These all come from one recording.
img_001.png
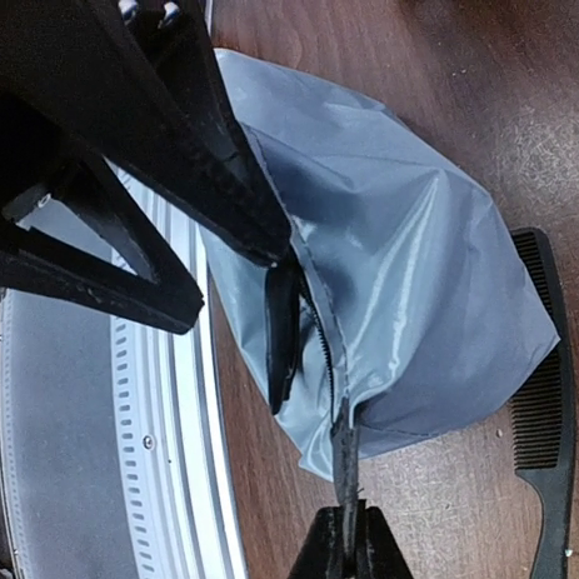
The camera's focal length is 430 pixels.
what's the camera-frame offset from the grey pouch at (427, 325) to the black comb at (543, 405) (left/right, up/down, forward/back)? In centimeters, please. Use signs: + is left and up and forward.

-6.4, -3.9, 6.1

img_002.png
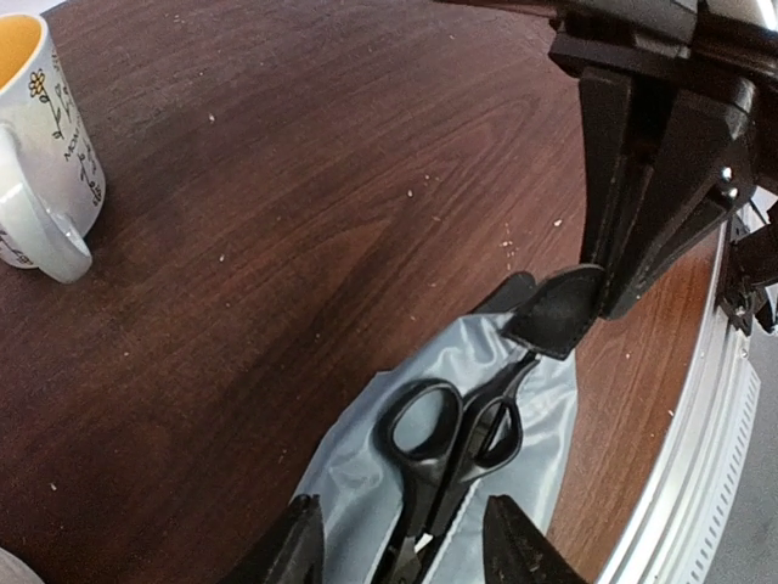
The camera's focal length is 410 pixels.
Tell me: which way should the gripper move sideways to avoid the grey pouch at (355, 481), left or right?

right

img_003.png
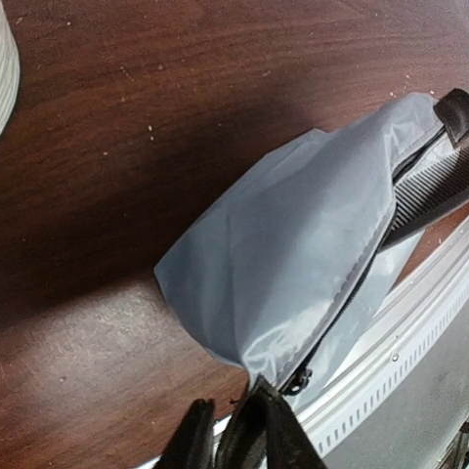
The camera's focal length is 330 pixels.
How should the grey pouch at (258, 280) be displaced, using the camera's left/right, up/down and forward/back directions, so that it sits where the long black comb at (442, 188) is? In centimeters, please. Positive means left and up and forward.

-8.2, 3.6, 2.0

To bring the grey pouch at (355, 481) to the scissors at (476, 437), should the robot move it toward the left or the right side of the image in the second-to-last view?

right

